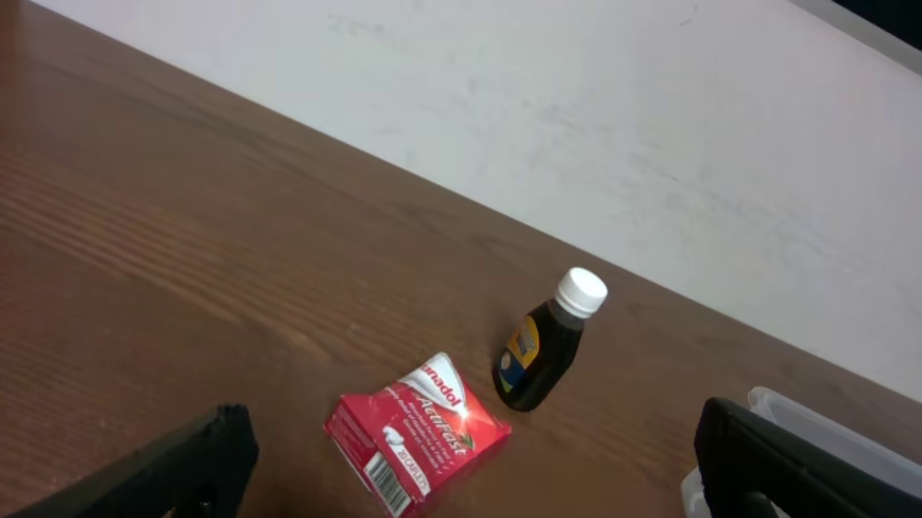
Sideways distance, fingertips to the dark bottle at 545,353? Use cm.
Compared with the fingertips, the dark bottle at 545,353 sits off to the side by 5.5 cm to the right.
Please say whether the red box at 418,430 lies to the right of the robot's hand. Return a boolean.
false
How far should I advance the hand so its fingertips are level with the red box at 418,430? Use cm.
For the fingertips to be even with the red box at 418,430, the arm must advance 11.6 cm.
